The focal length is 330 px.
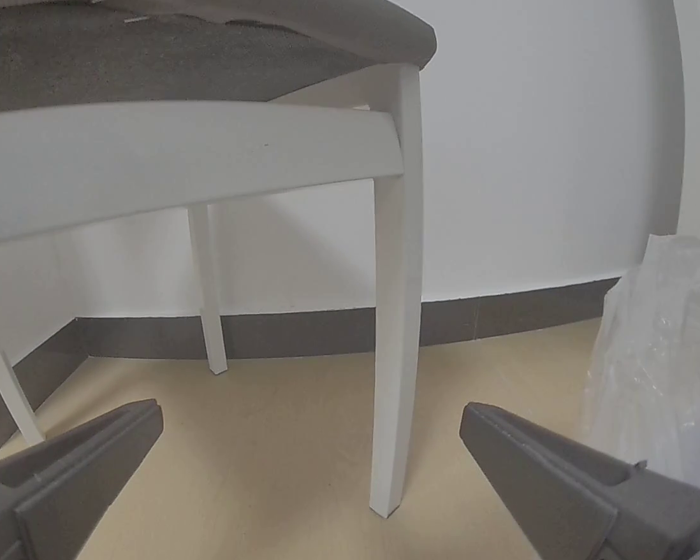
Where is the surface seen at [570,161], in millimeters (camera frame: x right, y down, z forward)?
(431, -215, 557)

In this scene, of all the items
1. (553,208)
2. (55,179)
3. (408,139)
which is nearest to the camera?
(55,179)

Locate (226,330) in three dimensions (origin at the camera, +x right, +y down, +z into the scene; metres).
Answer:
(-0.225, 0.097, 0.582)

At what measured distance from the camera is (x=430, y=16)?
440mm

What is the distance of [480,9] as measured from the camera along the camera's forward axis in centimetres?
44.2

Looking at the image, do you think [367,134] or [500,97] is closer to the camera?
[367,134]

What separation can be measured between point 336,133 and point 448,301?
1.682 feet

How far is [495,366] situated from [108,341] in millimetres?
741

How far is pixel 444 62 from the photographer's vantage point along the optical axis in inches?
18.53

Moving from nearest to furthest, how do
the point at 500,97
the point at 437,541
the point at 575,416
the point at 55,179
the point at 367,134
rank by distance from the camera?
1. the point at 55,179
2. the point at 367,134
3. the point at 437,541
4. the point at 575,416
5. the point at 500,97

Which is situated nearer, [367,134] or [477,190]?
[367,134]

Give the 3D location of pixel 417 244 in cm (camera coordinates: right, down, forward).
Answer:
(4.7, -2.4, 22.7)

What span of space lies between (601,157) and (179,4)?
763mm

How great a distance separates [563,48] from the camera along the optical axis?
0.479 meters

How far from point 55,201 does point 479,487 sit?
461mm

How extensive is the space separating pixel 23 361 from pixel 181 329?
0.290 metres

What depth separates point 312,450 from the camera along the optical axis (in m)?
0.417

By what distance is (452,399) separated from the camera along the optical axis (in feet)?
1.656

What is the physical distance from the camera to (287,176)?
0.453 ft

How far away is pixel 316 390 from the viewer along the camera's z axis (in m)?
0.529

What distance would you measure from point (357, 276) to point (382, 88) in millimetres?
411

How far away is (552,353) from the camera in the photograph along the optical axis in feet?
1.942
